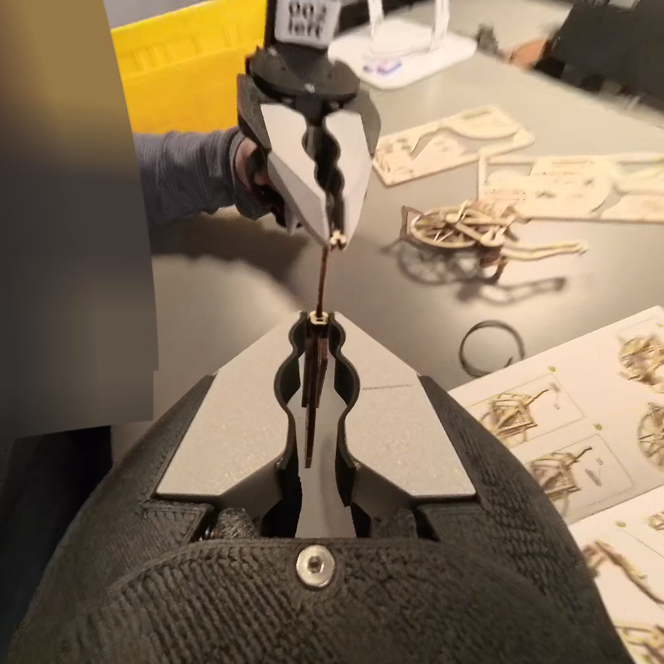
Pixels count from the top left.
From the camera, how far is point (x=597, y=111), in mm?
377

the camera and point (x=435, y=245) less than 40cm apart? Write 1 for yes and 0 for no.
1

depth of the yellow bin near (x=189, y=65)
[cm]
34.5

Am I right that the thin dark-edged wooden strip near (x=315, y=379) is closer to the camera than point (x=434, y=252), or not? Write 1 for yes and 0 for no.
1

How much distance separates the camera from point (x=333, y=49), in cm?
57.0

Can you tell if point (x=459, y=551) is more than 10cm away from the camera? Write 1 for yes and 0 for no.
0

